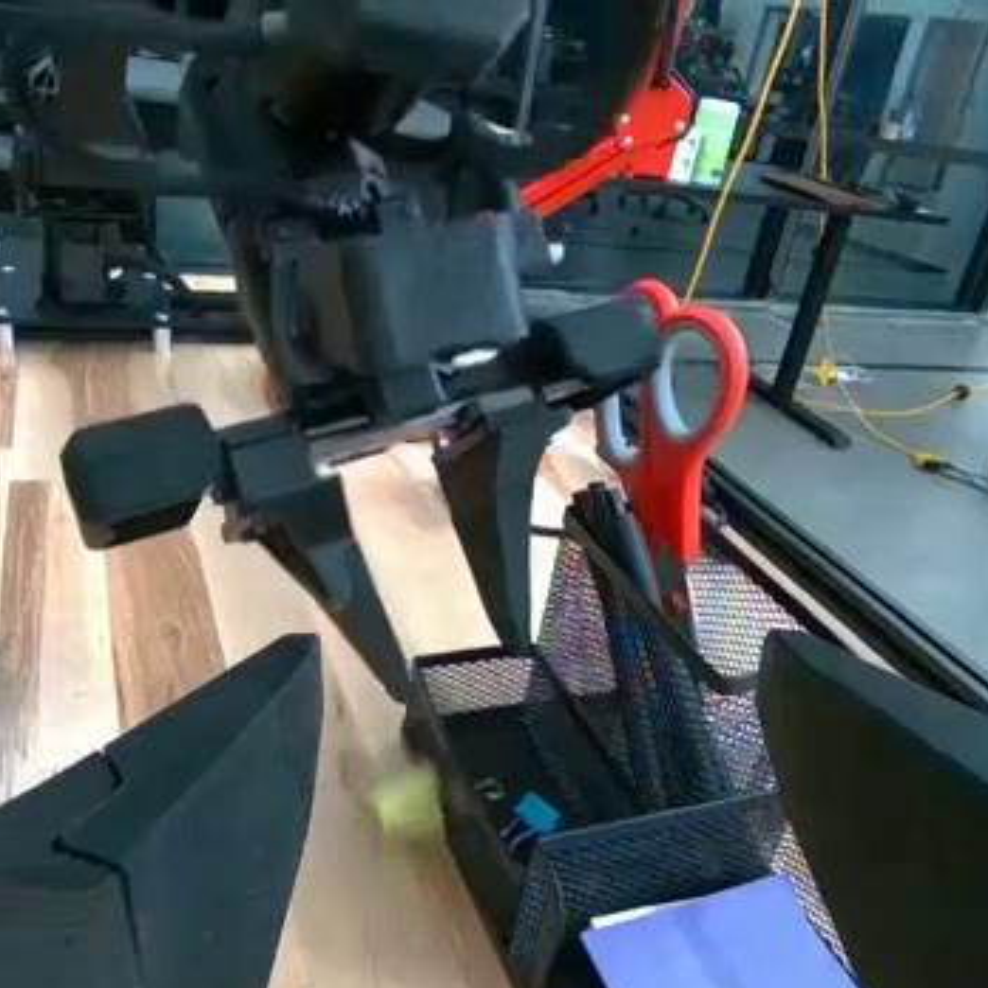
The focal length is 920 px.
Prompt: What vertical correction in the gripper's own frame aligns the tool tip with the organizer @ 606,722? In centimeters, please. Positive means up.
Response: -13.5

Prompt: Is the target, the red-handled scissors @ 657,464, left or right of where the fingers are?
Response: right

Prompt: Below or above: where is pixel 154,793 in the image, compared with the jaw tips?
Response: below

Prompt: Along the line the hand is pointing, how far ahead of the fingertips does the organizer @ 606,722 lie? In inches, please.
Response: 7.6

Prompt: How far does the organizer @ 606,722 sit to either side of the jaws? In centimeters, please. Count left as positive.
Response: -3.9

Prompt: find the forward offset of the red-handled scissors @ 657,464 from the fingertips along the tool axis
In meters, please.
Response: 0.216

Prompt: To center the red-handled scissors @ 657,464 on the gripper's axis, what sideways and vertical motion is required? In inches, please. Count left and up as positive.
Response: -2.2, -1.7

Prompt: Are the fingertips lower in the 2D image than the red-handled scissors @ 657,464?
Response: yes

